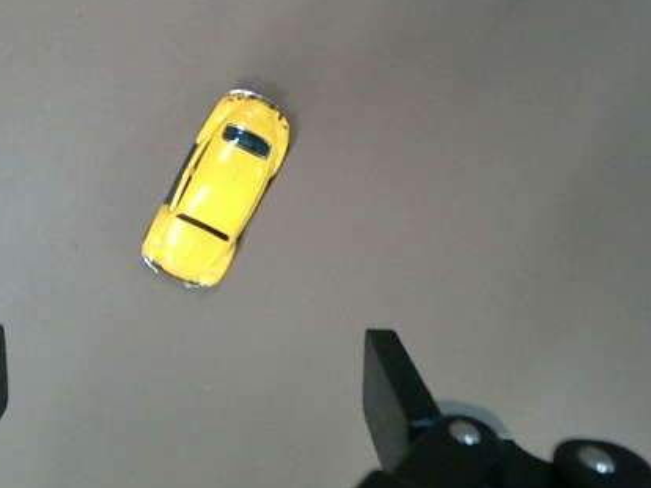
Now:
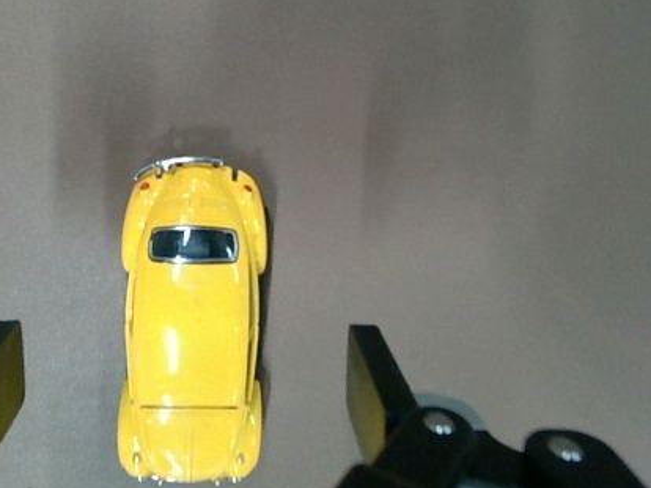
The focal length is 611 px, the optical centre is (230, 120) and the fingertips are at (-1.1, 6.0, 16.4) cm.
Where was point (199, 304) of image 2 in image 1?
[232, 174]
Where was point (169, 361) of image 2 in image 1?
[203, 197]
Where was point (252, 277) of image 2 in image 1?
[267, 176]
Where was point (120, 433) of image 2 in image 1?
[151, 230]
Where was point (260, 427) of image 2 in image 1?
[229, 263]
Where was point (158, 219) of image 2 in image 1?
[231, 120]
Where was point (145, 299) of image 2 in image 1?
[207, 158]
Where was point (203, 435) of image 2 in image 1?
[198, 250]
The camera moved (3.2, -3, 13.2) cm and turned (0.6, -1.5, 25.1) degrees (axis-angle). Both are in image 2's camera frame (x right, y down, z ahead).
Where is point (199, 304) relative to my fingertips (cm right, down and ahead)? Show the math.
Match in image 1: (232, 174)
Lens distortion: small
Without the rotation = (232, 174) rotated by (-0.6, 1.5, -25.1) degrees = (272, 171)
Parallax in y = 171 − 304 = -133 px
Pixels from centre = 171 − 120 = 51 px
Depth = (focal length × move down − pixels from centre × move ahead) / parallax = (611 × (-3) − 51 × 13.2) / (-133) = (-1833 − 673.2) / (-133) = -2506.2 / (-133) = 18.8 cm
Right of the camera = (x − centre x) × depth / focal length = (199 − 230) × 18.8 / 611 = -1.0 cm
Down from the camera = (y − centre y) × depth / focal length = (304 − 120) × 18.8 / 611 = 5.7 cm
Offset = (right, down, depth) − fingertips = (-1.0, 5.7, 18.8) − (-1.1, 6.0, 16.4) = (0.1, -0.3, 2.4) cm
Between the fingers? no
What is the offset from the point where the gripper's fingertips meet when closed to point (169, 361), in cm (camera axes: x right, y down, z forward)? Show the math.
Match in image 1: (203, 197)
Lens distortion: small
Without the rotation = (203, 197) rotated by (-0.6, 1.5, -25.1) degrees = (255, 204)
Parallax in y = 204 − 361 = -157 px
Pixels from centre = 204 − 120 = 84 px
Depth = (focal length × move down − pixels from centre × move ahead) / parallax = (611 × (-3) − 84 × 13.2) / (-157) = (-1833 − 1108.8) / (-157) = -2941.8 / (-157) = 18.7 cm
Right of the camera = (x − centre x) × depth / focal length = (169 − 230) × 18.7 / 611 = -1.9 cm
Down from the camera = (y − centre y) × depth / focal length = (361 − 120) × 18.7 / 611 = 7.4 cm
Offset = (right, down, depth) − fingertips = (-1.9, 7.4, 18.7) − (-1.1, 6.0, 16.4) = (-0.8, 1.4, 2.3) cm
Between the fingers? no
